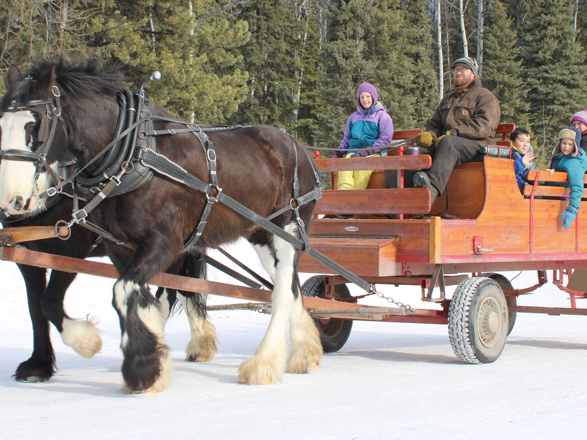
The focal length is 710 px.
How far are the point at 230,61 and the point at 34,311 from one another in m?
20.9

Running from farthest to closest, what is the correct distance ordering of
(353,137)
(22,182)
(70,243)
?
1. (353,137)
2. (70,243)
3. (22,182)

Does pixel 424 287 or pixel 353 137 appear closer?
pixel 424 287

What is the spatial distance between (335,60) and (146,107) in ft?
76.4

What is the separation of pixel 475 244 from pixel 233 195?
2.04 meters

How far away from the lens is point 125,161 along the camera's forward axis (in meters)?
4.22

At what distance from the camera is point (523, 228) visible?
5.98 meters

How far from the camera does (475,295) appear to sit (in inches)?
217

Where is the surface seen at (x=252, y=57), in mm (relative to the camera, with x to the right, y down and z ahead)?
(-1798, -7125, 31349)

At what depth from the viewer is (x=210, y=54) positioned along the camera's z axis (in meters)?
26.2

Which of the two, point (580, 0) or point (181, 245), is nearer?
point (181, 245)

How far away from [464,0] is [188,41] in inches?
1024

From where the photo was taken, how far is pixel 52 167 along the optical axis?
163 inches

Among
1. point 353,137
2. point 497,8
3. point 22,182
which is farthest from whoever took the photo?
point 497,8

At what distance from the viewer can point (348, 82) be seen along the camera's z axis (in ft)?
88.3

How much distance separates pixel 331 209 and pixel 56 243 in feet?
7.64

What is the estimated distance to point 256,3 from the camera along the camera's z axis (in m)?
32.0

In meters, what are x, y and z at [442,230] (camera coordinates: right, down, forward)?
(1.13, 0.08, 5.40)

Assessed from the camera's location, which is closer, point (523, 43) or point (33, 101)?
point (33, 101)

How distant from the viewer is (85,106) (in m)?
4.39

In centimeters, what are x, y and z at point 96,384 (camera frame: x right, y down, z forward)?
(-135, 113, 494)

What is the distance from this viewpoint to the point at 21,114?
4113mm

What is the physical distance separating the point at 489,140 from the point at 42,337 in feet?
13.2
